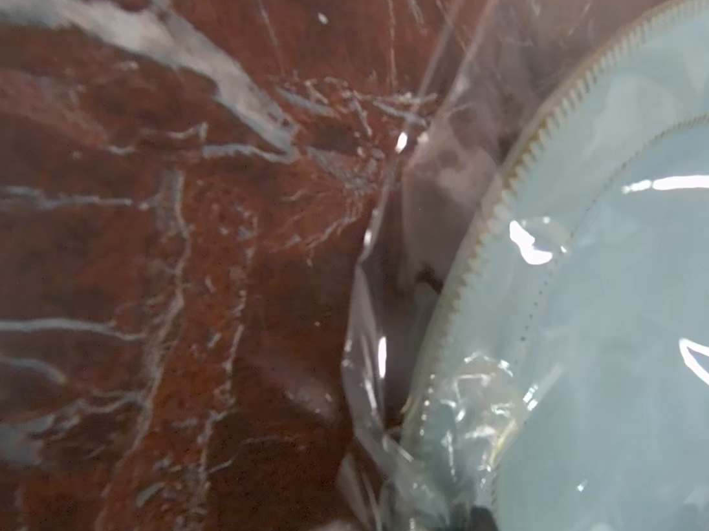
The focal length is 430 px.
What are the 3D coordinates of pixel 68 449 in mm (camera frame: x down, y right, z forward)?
(30, -48, 83)

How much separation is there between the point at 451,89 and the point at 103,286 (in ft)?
0.252

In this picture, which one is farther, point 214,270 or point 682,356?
point 682,356

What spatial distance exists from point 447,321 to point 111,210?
0.199 ft

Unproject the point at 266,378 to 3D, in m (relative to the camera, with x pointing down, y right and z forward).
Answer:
(0.022, -0.017, 0.092)

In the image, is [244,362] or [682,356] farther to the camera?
[682,356]

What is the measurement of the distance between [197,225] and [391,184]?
1.52 inches

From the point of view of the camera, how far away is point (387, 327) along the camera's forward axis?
10.0 cm

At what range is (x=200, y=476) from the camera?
0.091 meters

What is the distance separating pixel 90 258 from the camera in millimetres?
81

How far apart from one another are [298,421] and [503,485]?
0.053m

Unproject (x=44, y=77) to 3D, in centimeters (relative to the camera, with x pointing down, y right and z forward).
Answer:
(-2.6, -4.5, 7.6)

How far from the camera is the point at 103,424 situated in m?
0.084

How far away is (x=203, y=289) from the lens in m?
0.087

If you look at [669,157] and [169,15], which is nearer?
[169,15]

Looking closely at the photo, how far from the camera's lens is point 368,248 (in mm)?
96

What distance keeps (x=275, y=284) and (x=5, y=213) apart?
41 millimetres

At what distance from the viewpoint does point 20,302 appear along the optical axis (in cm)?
7.9

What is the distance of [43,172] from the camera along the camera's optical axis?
0.077 metres

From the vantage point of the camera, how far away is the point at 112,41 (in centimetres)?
7.8

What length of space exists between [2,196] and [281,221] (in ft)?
0.132
